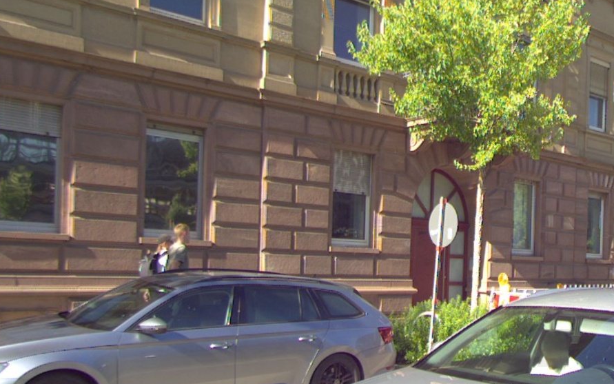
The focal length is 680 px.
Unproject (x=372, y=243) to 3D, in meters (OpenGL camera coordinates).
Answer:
(1.39, -1.04, -14.39)

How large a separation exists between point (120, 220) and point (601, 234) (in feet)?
45.6

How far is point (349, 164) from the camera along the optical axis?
14317mm

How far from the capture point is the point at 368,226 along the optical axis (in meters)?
14.5

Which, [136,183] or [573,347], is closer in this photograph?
[573,347]

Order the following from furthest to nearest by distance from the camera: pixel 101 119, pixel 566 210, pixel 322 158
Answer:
1. pixel 566 210
2. pixel 322 158
3. pixel 101 119

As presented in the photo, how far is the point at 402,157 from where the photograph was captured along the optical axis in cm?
1468

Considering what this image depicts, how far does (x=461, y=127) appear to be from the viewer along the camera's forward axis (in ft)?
34.5

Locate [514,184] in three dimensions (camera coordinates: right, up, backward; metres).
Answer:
(5.16, 0.23, -16.60)

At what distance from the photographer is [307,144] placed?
13504 mm

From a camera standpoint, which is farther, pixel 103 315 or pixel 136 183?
pixel 136 183

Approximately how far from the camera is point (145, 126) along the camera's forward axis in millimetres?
12102

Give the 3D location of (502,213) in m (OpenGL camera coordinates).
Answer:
(4.77, -0.47, -16.33)

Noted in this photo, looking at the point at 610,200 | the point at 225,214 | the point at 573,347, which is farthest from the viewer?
the point at 610,200

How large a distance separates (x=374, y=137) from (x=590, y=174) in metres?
7.69

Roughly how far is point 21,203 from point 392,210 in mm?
6933

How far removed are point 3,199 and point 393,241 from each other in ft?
23.5

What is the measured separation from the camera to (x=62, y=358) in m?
6.09

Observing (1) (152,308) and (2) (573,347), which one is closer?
(2) (573,347)

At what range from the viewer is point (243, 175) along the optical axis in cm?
1291

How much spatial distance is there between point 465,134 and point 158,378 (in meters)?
6.07

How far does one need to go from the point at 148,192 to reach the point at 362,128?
4.47 m

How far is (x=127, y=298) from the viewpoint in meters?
7.00
